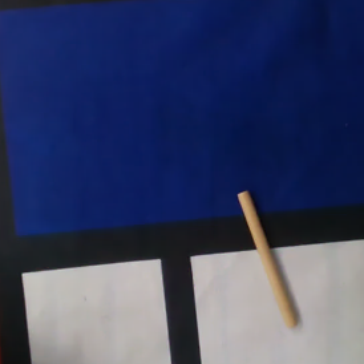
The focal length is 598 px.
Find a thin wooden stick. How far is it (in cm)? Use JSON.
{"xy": [266, 256], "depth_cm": 42.0}
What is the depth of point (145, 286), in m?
0.421
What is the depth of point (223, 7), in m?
0.424
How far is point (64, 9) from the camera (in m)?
0.420
